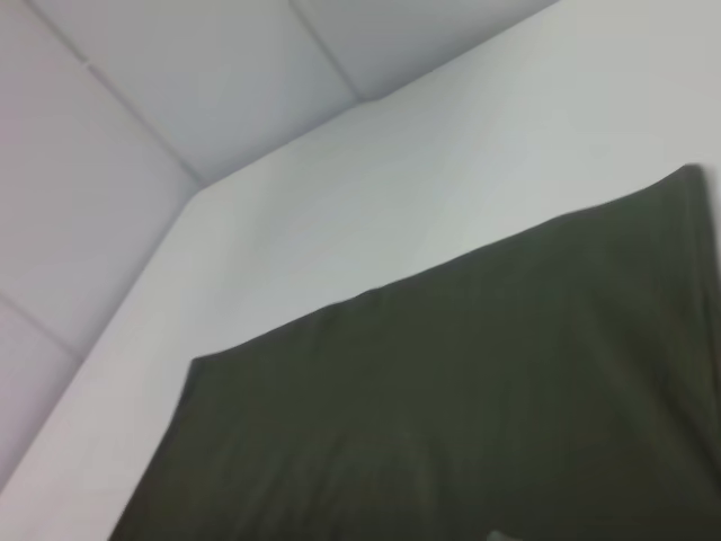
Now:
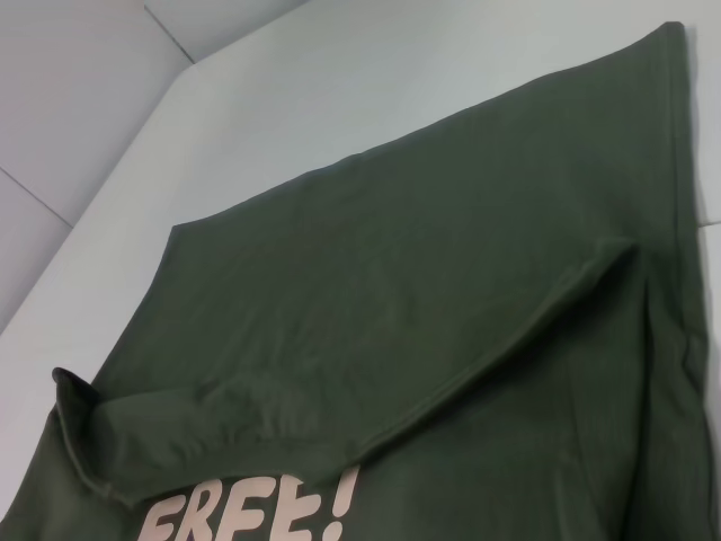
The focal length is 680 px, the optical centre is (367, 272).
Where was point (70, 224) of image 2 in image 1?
[82, 358]
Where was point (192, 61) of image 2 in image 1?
[204, 185]
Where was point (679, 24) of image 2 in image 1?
[699, 167]
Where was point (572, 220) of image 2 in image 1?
[613, 375]
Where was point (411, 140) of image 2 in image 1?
[432, 276]
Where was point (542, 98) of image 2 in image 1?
[564, 238]
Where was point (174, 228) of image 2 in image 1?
[192, 361]
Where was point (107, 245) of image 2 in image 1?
[121, 378]
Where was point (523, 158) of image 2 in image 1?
[551, 302]
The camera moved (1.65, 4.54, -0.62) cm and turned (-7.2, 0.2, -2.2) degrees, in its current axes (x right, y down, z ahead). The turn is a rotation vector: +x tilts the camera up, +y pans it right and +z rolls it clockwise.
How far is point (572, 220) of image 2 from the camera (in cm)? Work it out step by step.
In image 1: (613, 375)
Lens distortion: small
With the camera's turn undone = (613, 375) rotated by (7.2, -0.2, 2.2) degrees = (605, 298)
Disparity in y = 298 - 220 = 78 px
Pixels from centre = 298 - 272 = 26 px
Depth = (focal length × move down - pixels from centre × move ahead) / disparity = (680 × 4.54 - 26 × (-0.62)) / 78 = (3087.2 - (-16.12)) / 78 = 3103.32 / 78 = 39.8 cm
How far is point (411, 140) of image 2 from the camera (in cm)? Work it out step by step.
In image 1: (432, 276)
Lens distortion: small
With the camera's turn undone = (432, 276) rotated by (7.2, -0.2, 2.2) degrees = (431, 193)
Disparity in y = 193 - 140 = 53 px
Pixels from centre = 193 - 272 = -79 px
Depth = (focal length × move down - pixels from centre × move ahead) / disparity = (680 × 4.54 - (-79) × (-0.62)) / 53 = (3087.2 - 48.98) / 53 = 3038.22 / 53 = 57.3 cm
